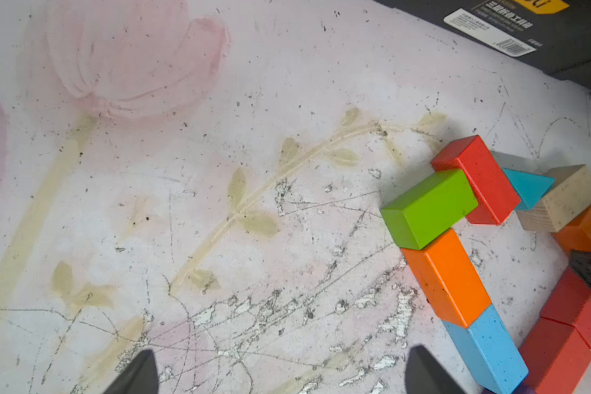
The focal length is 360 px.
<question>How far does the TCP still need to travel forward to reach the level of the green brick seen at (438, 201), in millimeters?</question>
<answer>About 156 mm</answer>
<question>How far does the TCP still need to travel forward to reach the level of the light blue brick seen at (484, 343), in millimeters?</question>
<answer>About 112 mm</answer>
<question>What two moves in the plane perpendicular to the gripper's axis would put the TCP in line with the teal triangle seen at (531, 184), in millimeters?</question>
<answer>195 mm right, 53 mm down</answer>
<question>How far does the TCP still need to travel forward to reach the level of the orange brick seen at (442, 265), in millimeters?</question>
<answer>About 133 mm</answer>
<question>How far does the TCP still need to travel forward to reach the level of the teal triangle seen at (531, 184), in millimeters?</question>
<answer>About 184 mm</answer>
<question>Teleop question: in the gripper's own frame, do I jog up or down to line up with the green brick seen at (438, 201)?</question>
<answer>Down</answer>
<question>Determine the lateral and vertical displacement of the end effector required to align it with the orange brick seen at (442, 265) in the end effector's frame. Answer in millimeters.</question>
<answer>111 mm right, 84 mm down</answer>
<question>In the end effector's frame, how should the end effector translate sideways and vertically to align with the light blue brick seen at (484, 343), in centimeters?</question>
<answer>14.3 cm right, 13.3 cm down</answer>
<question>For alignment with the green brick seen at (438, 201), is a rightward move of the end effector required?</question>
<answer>Yes</answer>
